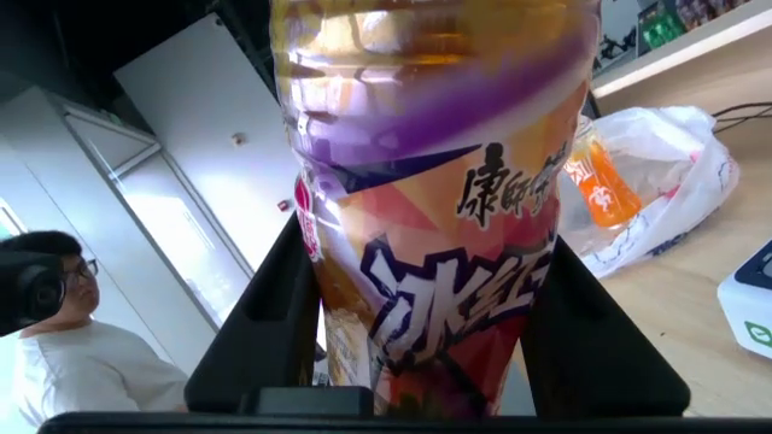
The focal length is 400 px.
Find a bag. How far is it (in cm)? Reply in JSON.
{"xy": [677, 166], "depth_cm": 58.6}
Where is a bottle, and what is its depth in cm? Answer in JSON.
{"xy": [612, 200], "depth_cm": 59.1}
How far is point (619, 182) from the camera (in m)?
0.580
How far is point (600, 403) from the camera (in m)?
0.065
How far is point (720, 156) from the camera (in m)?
0.460
